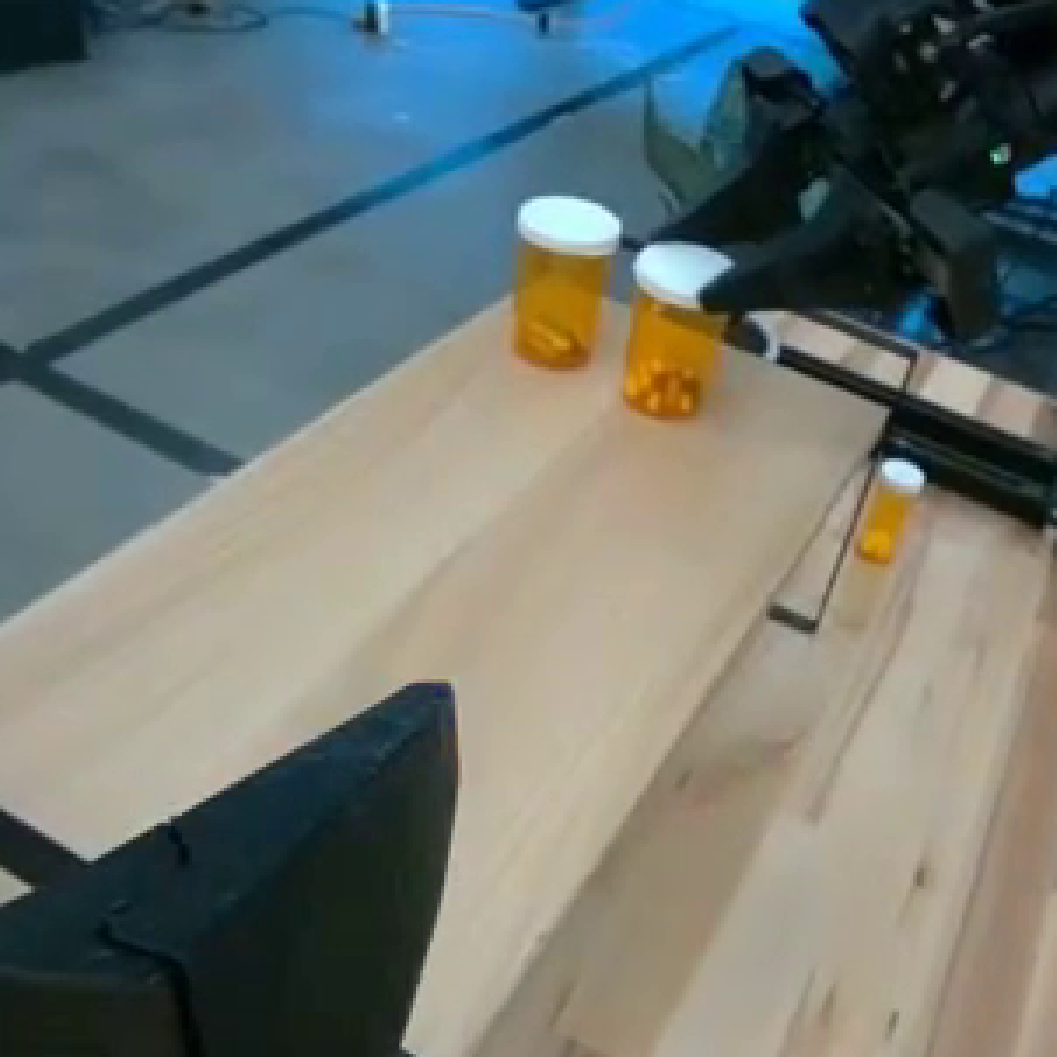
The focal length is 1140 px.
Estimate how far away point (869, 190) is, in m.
0.452
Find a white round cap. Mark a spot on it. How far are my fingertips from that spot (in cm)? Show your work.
Where the fingertips would meet: at (774, 731), depth ≈ 11.0 cm
White round cap: at (568, 225), depth ≈ 49.7 cm
Forward = object depth - fingertip depth = 49.7 - 11.0 = 38.7 cm
Right of the fingertips ≈ -5.4 cm
Down from the fingertips ≈ -15.4 cm
Straight-line distance = sqrt(forward^2 + right^2 + down^2) = sqrt(38.7^2 + (-5.4)^2 + (-15.4)^2) = 42.0 cm
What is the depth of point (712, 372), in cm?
50.6
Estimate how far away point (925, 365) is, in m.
0.924
